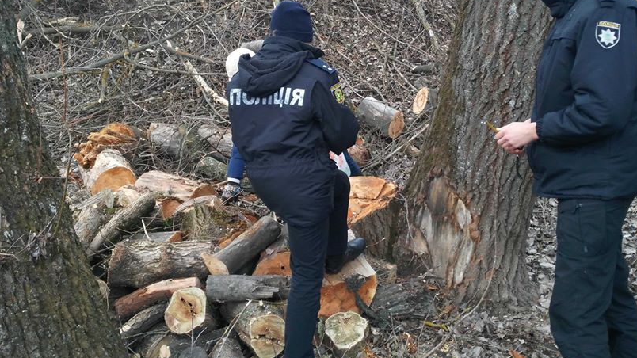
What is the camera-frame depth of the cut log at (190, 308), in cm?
296.9
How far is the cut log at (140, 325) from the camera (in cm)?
295.5
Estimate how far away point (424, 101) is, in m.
5.77
